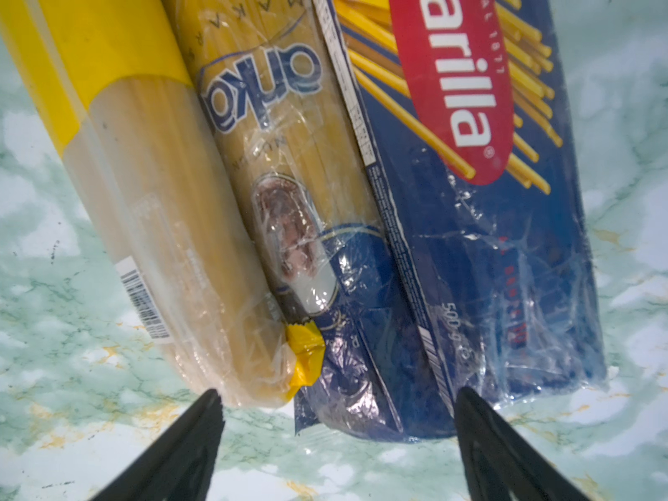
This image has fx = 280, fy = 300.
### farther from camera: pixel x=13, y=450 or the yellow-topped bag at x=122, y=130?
pixel x=13, y=450

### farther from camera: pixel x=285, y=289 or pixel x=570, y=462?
pixel x=570, y=462

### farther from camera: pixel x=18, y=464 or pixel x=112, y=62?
pixel x=18, y=464

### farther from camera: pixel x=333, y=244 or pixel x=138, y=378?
pixel x=138, y=378

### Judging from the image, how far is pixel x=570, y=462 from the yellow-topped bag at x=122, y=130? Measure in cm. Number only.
26.4

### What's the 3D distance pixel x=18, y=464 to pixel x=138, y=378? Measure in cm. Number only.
11.9

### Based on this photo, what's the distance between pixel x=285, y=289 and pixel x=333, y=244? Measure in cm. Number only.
2.9

